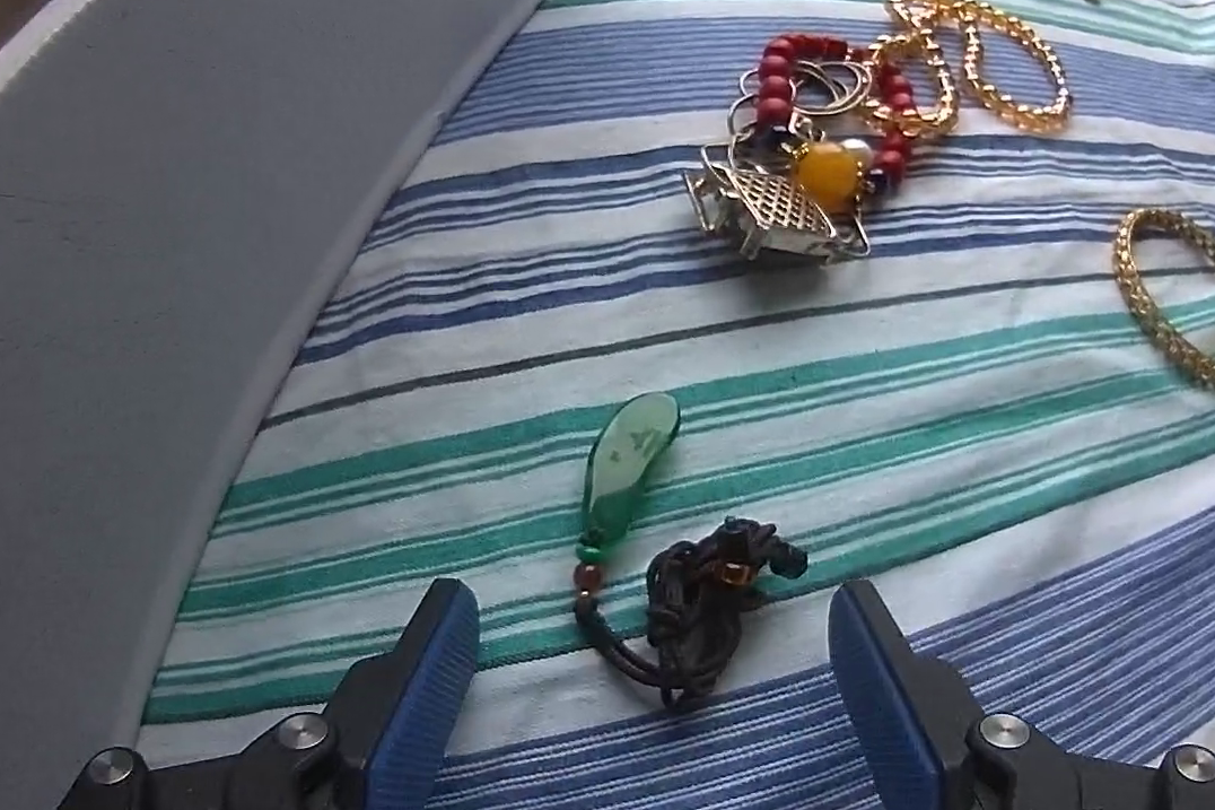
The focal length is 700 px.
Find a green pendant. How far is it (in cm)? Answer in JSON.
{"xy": [646, 424], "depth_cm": 14.7}
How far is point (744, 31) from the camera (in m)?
0.22
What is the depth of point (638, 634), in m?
0.13
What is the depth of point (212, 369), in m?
0.12
